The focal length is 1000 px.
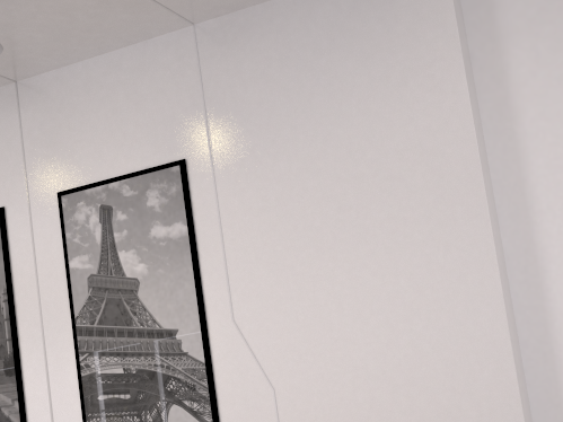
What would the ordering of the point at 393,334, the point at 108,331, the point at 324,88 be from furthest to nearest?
1. the point at 108,331
2. the point at 324,88
3. the point at 393,334

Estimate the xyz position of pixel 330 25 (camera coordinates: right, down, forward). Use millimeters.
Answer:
(233, -880, 4821)

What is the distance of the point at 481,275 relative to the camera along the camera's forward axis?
4344 millimetres

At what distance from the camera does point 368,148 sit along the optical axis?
15.3ft

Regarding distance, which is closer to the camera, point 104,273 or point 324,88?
point 324,88

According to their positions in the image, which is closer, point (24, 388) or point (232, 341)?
point (232, 341)

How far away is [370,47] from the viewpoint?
471 cm

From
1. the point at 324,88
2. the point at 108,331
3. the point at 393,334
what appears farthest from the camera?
the point at 108,331

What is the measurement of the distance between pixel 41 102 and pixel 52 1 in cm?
93

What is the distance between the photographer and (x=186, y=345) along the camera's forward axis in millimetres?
4911

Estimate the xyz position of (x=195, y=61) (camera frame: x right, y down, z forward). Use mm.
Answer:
(-427, -747, 5116)

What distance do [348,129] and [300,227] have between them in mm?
512

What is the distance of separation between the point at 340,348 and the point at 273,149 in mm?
1017

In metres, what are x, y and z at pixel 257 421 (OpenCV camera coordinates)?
(-0.11, 1.00, 4.71)

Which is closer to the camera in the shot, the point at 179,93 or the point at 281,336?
the point at 281,336

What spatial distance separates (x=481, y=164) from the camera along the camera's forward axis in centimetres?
442

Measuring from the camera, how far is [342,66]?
4.76 metres

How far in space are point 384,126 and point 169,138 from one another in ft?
3.77

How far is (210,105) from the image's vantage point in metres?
5.05

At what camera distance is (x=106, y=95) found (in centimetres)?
533

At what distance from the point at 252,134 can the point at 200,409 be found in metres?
1.36

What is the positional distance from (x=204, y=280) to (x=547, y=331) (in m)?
1.67

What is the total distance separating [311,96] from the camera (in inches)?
189
